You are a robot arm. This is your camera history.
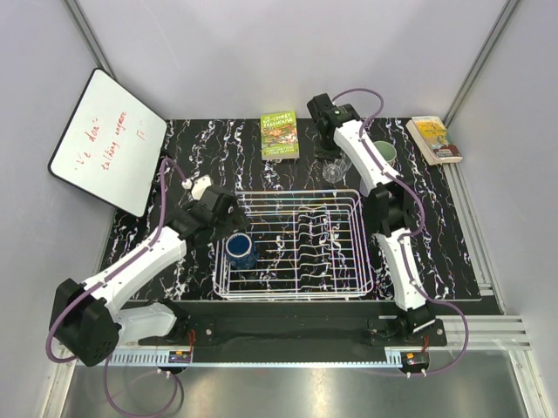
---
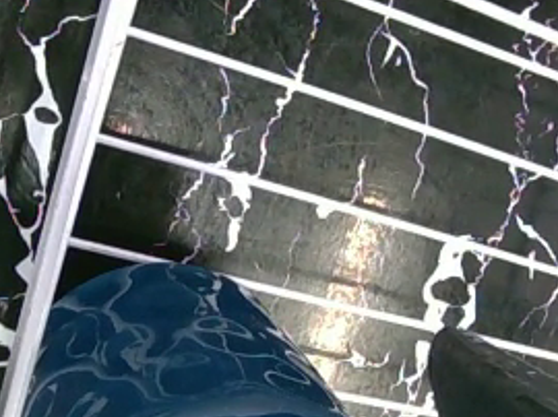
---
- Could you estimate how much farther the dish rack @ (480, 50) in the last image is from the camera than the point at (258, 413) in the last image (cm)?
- About 12.6 cm.
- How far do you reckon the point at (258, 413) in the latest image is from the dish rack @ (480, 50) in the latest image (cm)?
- About 17.4 cm.
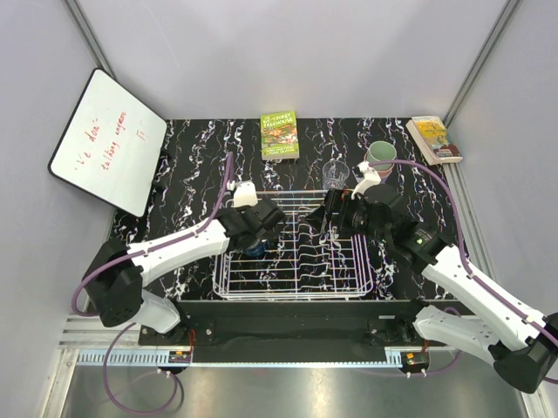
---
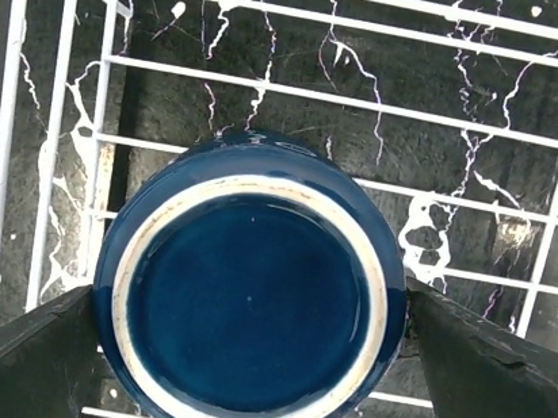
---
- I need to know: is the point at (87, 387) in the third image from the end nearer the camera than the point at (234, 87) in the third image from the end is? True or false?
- true
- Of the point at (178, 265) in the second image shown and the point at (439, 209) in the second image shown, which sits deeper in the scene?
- It's the point at (439, 209) in the second image shown.
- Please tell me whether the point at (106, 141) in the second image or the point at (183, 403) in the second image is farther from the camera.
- I'd go with the point at (106, 141) in the second image.
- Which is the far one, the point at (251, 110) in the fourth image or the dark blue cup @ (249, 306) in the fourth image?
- The point at (251, 110) in the fourth image lies farther out.
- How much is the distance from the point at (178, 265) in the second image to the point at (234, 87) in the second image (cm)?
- Best guess: 6.1 cm.
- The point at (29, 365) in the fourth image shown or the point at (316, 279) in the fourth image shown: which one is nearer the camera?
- The nearer one is the point at (29, 365) in the fourth image shown.
